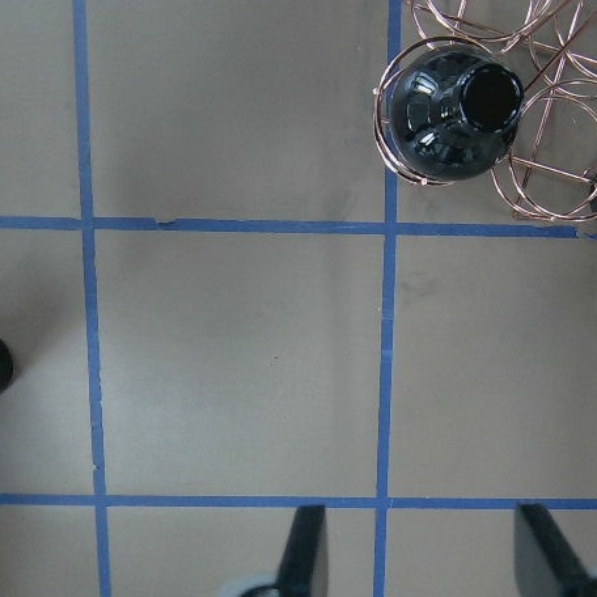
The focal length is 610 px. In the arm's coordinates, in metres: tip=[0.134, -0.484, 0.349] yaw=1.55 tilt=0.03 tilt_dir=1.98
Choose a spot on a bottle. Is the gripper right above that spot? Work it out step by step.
Bottle: at (454, 101)
Where the gripper would land: (380, 341)
Error right in the image: about 0.025 m
Error up in the image: about 0.134 m
Image right, in the arm's axes = (cos(yaw), sin(yaw)) = (cos(1.55), sin(1.55)) = (0.021, 1.000)
Image up, in the arm's axes = (-sin(yaw), cos(yaw)) = (-1.000, 0.021)
Move = error right * image right + error up * image up = 0.025 * (0.021, 1.000) + 0.134 * (-1.000, 0.021) = (-0.133, 0.028) m
New position = tip + move = (0.134, -0.484) + (-0.133, 0.028) = (0.001, -0.456) m
Distance to move = sqrt((-0.133)^2 + 0.028^2) = 0.136 m
Lined up (within 0.02 m)? 0.136 >= 0.02, so no
